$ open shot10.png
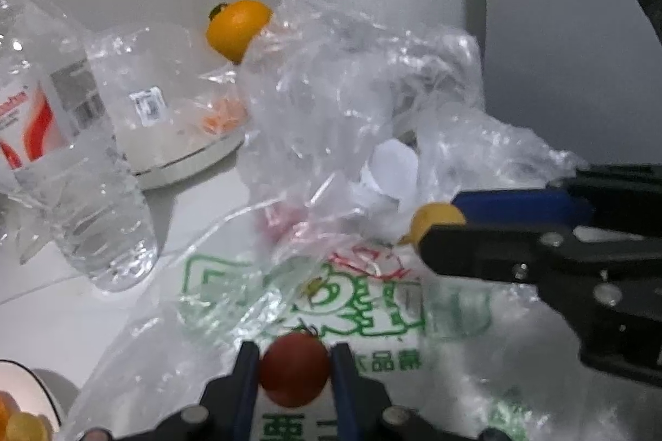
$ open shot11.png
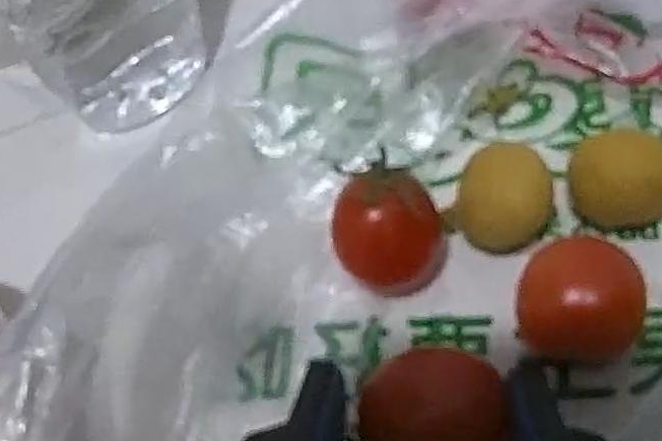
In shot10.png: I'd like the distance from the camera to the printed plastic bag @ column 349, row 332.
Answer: The depth of the printed plastic bag @ column 349, row 332 is 0.166 m.
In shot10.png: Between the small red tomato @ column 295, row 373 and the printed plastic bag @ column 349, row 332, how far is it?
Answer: The printed plastic bag @ column 349, row 332 and the small red tomato @ column 295, row 373 sit about 0.064 m from each other.
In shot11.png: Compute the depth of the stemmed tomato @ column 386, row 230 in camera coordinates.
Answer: The camera is separated from the stemmed tomato @ column 386, row 230 by 0.135 m.
